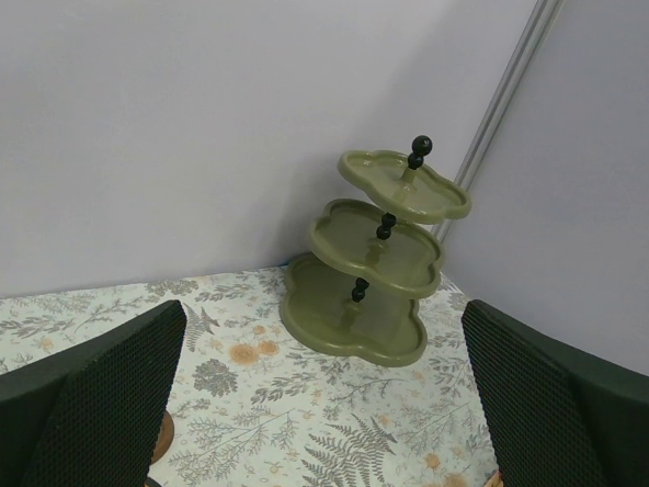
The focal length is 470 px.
Give me the direct distance from pixel (x=476, y=173) to pixel (x=98, y=355). Use cm. Tell me briefly. The 3D distance between pixel (x=476, y=173) and pixel (x=98, y=355) comes to 97.9 centimetres.
How far does pixel (x=414, y=21) lie from the point of view of this shot? Use cm. Tell me briefly. Measured from the camera, pixel (x=414, y=21) is 71.3 centimetres away.
Let me know whether pixel (x=476, y=173) is farther from the camera than 200 centimetres. (yes/no) No.
what's the gap in depth from pixel (x=98, y=355) to pixel (x=353, y=263)
Use cm. Tell me briefly. The difference in camera distance, pixel (x=353, y=263) minus pixel (x=98, y=355), is 57.3 centimetres.
Which object has the greater depth, pixel (x=206, y=292) or pixel (x=388, y=192)? Tell me briefly. Of the two, pixel (x=206, y=292) and pixel (x=388, y=192), the farther is pixel (x=206, y=292).
Depth to pixel (x=44, y=43), please. Use cm. Tell me briefly. The estimated depth of pixel (x=44, y=43) from the camera is 49.1 centimetres.
how far away is pixel (x=353, y=263) from pixel (x=388, y=192)
Use cm. Tell me briefly. A straight line from pixel (x=388, y=192) to pixel (x=353, y=263) would be 11.2 centimetres long.
So how far is pixel (x=44, y=43) from pixel (x=206, y=292)? Use cm. Tell me briefly. The distance separating pixel (x=44, y=43) and pixel (x=206, y=292) is roughly 40.3 centimetres.
